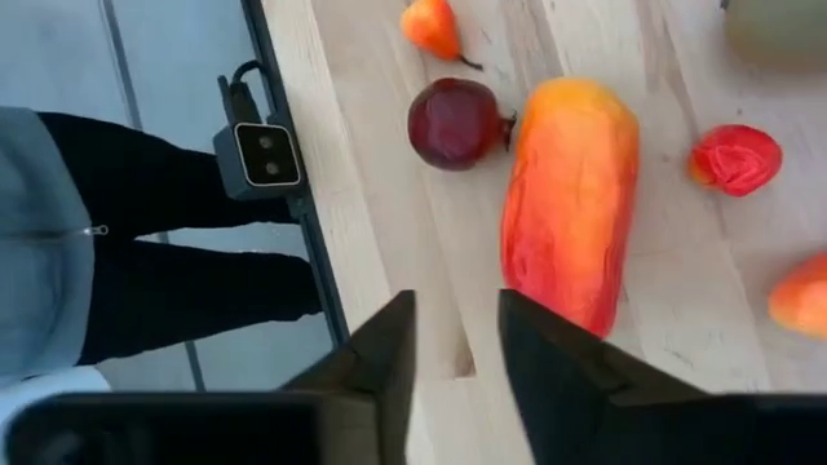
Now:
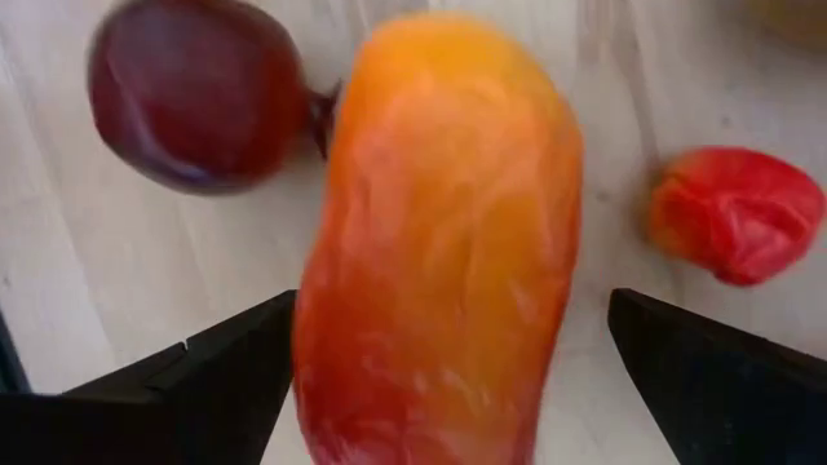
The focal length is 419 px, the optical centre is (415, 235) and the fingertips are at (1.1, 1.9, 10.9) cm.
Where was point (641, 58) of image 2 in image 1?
[684, 82]
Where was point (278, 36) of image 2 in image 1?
[490, 96]
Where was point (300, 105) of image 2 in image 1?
[499, 125]
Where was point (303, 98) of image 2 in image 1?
[500, 122]
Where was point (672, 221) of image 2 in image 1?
[697, 165]
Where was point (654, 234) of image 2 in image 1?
[693, 174]
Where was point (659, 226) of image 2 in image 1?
[694, 169]
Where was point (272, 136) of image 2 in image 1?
[486, 140]
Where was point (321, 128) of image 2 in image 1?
[508, 134]
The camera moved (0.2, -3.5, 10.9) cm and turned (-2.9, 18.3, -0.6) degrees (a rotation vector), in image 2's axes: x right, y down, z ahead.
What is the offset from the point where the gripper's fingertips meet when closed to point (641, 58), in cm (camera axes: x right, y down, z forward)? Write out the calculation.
Same point in image 1: (684, 82)
Lens distortion: small
With the camera's turn undone = (684, 82) rotated by (2.9, -18.3, 0.6) degrees = (527, 82)
Disparity in x = 527 - 641 = -114 px
Pixels from centre = 527 - 415 = 112 px
Depth = (focal length * move right - pixels from centre * move ahead) / disparity = (419 * 0.2 - 112 * 10.9) / (-114) = (83.8 - 1220.8) / (-114) = -1137 / (-114) = 10.0 cm
Right of the camera = (x - centre x) * depth / focal length = (641 - 415) * 10.0 / 419 = 5.4 cm
Down from the camera = (y - centre y) * depth / focal length = (58 - 235) * 10.0 / 419 = -4.2 cm
Offset = (right, down, depth) - fingertips = (5.4, -4.2, 10.0) - (1.1, 1.9, 10.9) = (4.3, -6.1, -0.9) cm
Between the fingers? no
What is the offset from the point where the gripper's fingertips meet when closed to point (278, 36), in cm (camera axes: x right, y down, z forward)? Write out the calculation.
Same point in image 1: (490, 96)
Lens distortion: small
With the camera's turn undone = (490, 96) rotated by (2.9, -18.3, 0.6) degrees = (357, 73)
Disparity in x = 357 - 278 = 79 px
Pixels from centre = 357 - 415 = -58 px
Depth = (focal length * move right - pixels from centre * move ahead) / disparity = (419 * 0.2 - (-58) * 10.9) / 79 = (83.8 - (-632.2)) / 79 = 716 / 79 = 9.1 cm
Right of the camera = (x - centre x) * depth / focal length = (278 - 415) * 9.1 / 419 = -3.0 cm
Down from the camera = (y - centre y) * depth / focal length = (36 - 235) * 9.1 / 419 = -4.3 cm
Offset = (right, down, depth) - fingertips = (-3.0, -4.3, 9.1) - (1.1, 1.9, 10.9) = (-4.1, -6.2, -1.8) cm
Between the fingers? no
